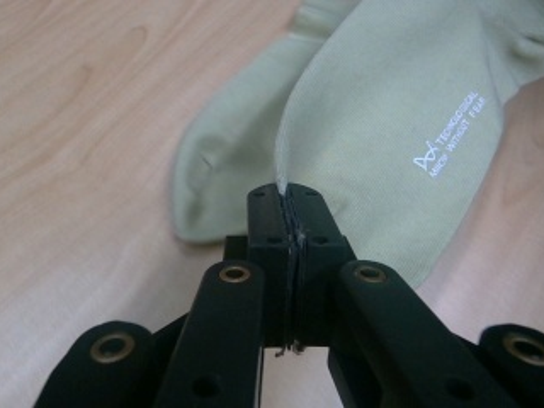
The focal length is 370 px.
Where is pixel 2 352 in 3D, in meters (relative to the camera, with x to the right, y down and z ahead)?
(-0.108, 0.060, 0.140)

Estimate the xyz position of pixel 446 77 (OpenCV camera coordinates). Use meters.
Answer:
(0.067, -0.049, 0.146)

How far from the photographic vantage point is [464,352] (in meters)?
0.057

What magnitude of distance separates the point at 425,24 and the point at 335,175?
78 millimetres

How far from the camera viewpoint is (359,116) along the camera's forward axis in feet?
0.431

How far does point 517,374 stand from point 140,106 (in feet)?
0.631

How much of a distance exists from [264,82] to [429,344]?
6.81 inches

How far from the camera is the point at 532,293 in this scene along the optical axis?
0.570ft

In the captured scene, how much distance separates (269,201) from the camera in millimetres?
102

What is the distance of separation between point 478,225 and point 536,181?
4.5 centimetres

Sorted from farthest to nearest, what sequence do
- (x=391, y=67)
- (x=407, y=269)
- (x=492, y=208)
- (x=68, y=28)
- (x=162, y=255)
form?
(x=68, y=28) → (x=492, y=208) → (x=162, y=255) → (x=391, y=67) → (x=407, y=269)

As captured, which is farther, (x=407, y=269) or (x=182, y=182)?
(x=182, y=182)

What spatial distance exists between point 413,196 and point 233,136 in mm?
95

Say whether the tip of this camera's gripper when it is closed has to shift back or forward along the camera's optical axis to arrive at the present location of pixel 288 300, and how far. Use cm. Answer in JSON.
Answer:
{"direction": "back", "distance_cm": 3.1}

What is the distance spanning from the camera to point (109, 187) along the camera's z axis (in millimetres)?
174

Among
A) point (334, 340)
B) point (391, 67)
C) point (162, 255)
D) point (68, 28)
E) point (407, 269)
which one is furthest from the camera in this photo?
point (68, 28)

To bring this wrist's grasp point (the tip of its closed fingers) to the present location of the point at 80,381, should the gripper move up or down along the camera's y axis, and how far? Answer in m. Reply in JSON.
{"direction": "down", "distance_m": 0.018}

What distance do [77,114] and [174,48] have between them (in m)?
0.069

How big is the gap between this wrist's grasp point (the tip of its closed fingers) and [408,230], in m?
0.043

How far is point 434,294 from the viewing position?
0.169 meters

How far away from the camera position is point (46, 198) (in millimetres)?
168

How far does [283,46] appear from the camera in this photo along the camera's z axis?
22.1 cm

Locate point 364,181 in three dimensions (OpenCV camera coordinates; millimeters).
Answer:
(30, -8, 123)

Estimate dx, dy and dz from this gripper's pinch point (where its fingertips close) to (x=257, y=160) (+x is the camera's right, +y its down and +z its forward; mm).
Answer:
(-9, -29, 70)

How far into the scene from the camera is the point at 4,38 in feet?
0.673

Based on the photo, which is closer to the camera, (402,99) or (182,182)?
(402,99)
